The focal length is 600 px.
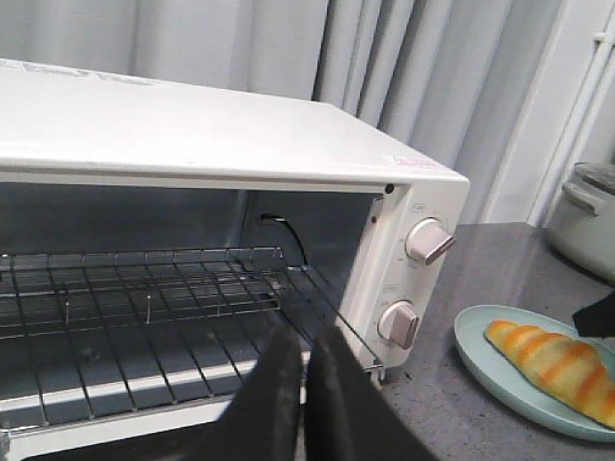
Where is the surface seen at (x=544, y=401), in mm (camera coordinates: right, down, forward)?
(221, 159, 574)

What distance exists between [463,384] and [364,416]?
526mm

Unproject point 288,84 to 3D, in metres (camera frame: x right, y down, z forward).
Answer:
(-0.024, -0.181, 0.739)

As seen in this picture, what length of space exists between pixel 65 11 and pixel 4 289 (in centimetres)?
24.5

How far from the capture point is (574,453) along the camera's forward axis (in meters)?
0.521

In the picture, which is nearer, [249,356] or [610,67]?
[249,356]

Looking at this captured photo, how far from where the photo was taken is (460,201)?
1.546 feet

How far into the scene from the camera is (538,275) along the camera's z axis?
87.1 cm

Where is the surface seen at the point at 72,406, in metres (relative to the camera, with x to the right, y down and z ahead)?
(-0.143, 0.107, 0.376)

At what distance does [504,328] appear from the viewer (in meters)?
0.647

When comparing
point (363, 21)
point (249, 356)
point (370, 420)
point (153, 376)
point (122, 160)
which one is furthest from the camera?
point (363, 21)

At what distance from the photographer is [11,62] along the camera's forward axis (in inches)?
17.19

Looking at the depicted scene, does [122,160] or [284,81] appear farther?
[284,81]

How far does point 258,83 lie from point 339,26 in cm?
12.1

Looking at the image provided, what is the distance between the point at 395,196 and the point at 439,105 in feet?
1.643

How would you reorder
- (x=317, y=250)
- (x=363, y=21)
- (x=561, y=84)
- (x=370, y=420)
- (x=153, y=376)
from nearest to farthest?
(x=370, y=420), (x=153, y=376), (x=317, y=250), (x=363, y=21), (x=561, y=84)

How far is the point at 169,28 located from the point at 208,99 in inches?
6.23

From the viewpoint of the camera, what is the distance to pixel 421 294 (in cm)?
49.9

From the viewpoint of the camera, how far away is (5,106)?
1.138 ft

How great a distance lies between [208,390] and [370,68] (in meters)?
0.518

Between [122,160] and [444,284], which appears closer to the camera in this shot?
[122,160]

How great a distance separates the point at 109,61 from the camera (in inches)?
23.29

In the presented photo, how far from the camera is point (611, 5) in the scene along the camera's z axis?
3.216 ft
